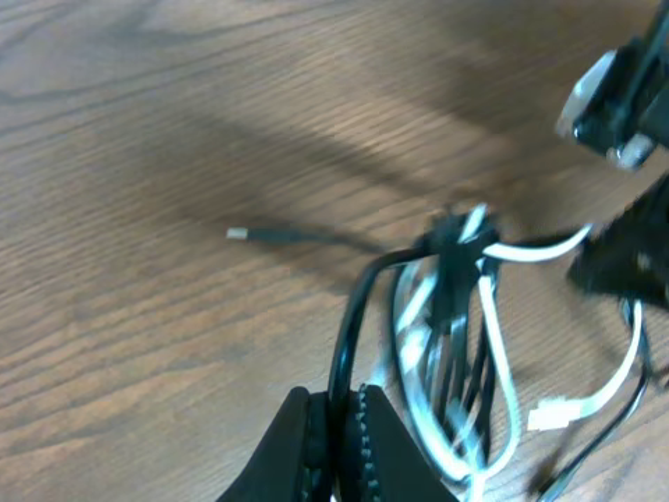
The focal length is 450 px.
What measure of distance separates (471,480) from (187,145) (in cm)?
28.8

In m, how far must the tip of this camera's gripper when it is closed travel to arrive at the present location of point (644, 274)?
0.196

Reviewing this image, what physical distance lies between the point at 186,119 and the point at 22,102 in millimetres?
112

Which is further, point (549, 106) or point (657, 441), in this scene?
point (549, 106)

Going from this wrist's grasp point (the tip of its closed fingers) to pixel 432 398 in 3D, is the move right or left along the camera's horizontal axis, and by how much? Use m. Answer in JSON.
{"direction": "right", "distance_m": 0.063}

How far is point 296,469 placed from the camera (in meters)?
0.062

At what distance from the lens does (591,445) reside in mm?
291

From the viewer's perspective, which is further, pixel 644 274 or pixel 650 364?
pixel 650 364

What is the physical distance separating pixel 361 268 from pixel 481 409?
0.119 metres

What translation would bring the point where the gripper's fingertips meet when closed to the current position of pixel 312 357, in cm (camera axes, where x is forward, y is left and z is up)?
(19.5, 1.4, -3.4)

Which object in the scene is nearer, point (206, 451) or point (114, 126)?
point (206, 451)

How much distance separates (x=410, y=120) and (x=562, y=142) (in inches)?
4.62

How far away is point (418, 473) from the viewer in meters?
0.061

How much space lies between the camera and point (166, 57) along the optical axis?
329mm

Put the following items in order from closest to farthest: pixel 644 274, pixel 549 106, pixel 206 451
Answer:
pixel 644 274 → pixel 206 451 → pixel 549 106

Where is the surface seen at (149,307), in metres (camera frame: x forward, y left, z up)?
(0.289, 0.118, -0.036)

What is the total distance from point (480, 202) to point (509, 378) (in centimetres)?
12.2

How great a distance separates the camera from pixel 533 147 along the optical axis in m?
0.337

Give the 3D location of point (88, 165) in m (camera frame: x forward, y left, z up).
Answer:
(0.306, 0.167, 0.058)

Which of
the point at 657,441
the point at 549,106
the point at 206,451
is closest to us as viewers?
the point at 206,451

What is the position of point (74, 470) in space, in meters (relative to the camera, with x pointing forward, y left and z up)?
(0.265, 0.153, -0.129)

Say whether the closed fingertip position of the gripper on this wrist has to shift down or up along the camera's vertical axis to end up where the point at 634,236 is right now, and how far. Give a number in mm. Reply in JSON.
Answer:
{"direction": "up", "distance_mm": 40}

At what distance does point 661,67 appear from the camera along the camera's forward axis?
0.579 feet

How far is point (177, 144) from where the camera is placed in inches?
12.39

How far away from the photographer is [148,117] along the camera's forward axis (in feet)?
1.042

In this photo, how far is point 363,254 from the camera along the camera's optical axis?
0.308 m

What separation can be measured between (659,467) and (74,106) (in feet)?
1.522
